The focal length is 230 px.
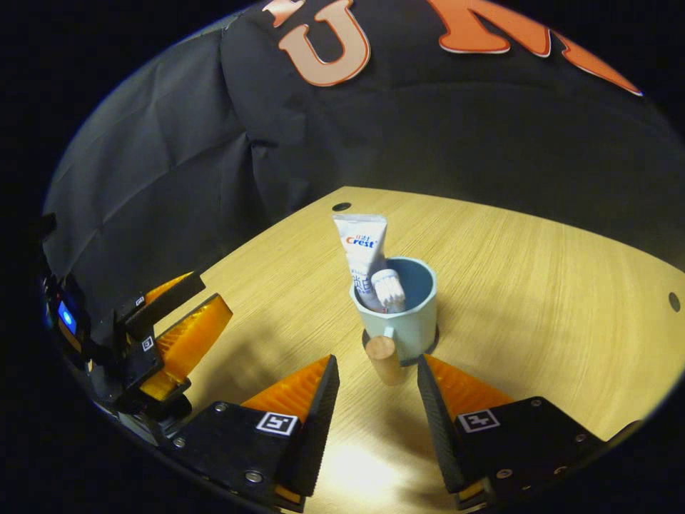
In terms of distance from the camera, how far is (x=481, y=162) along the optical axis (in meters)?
0.315

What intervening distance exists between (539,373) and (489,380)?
0.218 ft

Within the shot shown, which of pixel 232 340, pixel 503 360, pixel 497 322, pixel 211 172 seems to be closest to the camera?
pixel 503 360

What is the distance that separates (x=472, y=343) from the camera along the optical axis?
0.222 m

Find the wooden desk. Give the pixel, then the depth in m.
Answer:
(557,286), 0.224 m

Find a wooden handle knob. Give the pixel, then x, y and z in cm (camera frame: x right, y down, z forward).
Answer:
(384, 357), at (3.0, 8.5, 15.3)

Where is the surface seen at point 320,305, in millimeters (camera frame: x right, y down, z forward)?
(-36, 87, 356)

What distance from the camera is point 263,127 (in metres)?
0.572

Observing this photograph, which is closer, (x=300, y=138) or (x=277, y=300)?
(x=277, y=300)

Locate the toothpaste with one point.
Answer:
(362, 250)

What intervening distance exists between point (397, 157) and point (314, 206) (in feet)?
1.052

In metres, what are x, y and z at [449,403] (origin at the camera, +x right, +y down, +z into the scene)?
(0.047, 0.078, 0.077)

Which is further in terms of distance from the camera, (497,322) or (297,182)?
(297,182)

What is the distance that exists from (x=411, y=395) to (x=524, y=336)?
160mm

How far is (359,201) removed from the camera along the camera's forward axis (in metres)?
0.606

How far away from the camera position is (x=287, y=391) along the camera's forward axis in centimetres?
10.0

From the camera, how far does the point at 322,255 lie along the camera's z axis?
46.9cm

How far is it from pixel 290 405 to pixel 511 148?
0.435m

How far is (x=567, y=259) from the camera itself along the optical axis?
247 millimetres

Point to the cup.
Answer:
[406, 325]

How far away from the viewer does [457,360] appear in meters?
0.213
